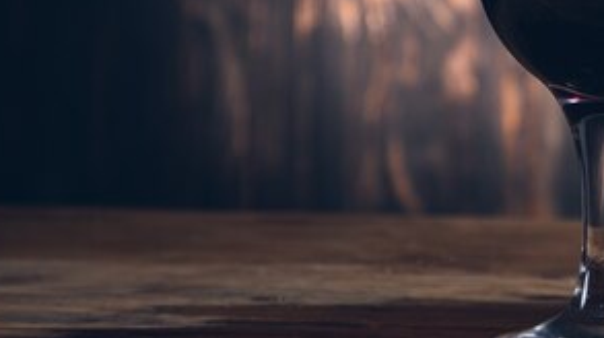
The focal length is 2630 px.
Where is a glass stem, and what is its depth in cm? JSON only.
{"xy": [600, 213], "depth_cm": 81.6}
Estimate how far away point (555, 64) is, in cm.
81.1
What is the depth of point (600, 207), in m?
0.816
